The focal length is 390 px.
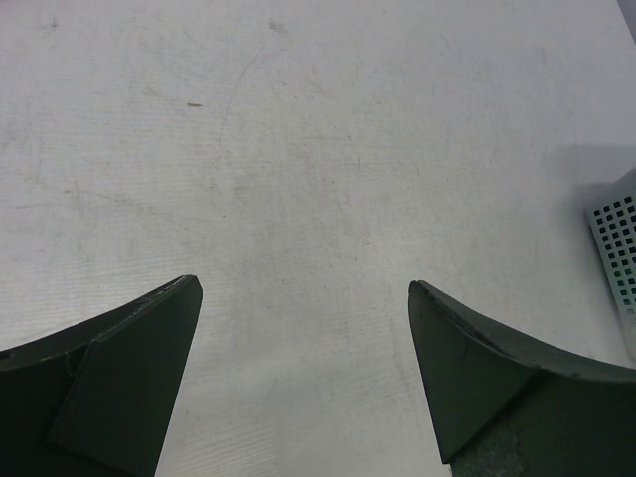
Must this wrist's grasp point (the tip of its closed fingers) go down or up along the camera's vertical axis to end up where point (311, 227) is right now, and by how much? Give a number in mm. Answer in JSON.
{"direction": "up", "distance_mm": 31}

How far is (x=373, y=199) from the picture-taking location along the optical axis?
372 mm

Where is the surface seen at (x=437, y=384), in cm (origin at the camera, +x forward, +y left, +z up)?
(11.4, -3.6, -4.1)

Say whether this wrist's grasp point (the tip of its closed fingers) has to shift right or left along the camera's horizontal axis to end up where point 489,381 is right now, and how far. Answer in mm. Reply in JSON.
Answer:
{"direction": "right", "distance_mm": 40}

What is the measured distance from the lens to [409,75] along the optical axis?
434mm

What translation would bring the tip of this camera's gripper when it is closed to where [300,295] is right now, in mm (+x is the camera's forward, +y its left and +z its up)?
(173, 8, -26)

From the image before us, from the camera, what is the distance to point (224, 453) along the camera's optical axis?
0.272 m

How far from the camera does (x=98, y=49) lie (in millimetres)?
319

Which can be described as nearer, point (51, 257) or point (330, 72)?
point (51, 257)

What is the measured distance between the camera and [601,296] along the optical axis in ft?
1.456

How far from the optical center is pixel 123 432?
9.4 cm

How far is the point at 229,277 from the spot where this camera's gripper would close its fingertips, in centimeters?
16.9

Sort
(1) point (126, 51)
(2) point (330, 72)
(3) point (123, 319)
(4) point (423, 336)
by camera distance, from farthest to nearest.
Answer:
(2) point (330, 72) → (1) point (126, 51) → (4) point (423, 336) → (3) point (123, 319)

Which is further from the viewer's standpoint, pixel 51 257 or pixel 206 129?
pixel 206 129

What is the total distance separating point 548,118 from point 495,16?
158 mm

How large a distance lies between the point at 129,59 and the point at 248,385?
0.284 meters

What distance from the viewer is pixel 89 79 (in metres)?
0.311

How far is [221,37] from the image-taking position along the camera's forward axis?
36.3 cm

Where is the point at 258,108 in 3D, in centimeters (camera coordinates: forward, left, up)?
(35.6, 5.2, 12.3)

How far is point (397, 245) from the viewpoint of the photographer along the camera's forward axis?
0.367 m

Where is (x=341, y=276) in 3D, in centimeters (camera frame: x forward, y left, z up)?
(33.9, -2.2, -2.9)

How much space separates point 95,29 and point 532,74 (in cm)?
51.0

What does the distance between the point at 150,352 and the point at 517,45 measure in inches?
23.54

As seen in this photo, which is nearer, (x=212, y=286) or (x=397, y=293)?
(x=212, y=286)

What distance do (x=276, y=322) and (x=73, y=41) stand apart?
0.282 meters

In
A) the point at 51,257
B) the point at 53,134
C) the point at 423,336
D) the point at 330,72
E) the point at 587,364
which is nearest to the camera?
the point at 587,364

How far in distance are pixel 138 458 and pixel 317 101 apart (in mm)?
344
